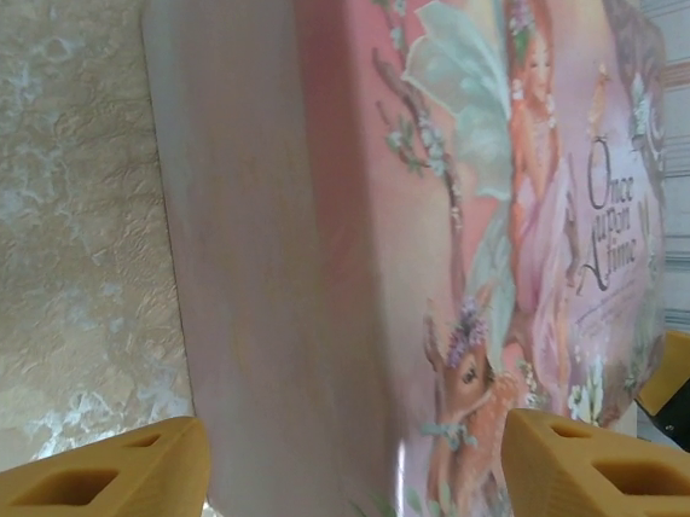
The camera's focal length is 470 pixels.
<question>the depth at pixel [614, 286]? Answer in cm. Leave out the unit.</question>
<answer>19.1</answer>
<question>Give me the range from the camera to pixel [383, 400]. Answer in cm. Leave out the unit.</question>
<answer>8.9</answer>
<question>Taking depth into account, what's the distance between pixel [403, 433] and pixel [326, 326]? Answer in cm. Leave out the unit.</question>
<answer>2.6</answer>
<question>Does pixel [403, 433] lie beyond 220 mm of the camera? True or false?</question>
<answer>false</answer>
